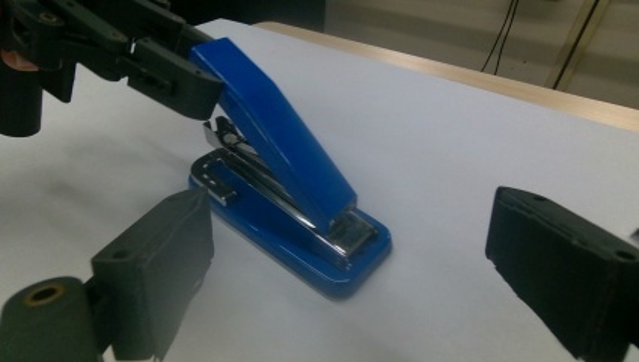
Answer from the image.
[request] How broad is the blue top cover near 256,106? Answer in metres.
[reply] 0.028 m
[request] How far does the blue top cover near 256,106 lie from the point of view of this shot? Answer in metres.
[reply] 0.156 m
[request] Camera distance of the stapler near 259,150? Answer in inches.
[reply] 6.3 in
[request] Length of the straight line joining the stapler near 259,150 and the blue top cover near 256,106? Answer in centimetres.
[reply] 2.1 cm
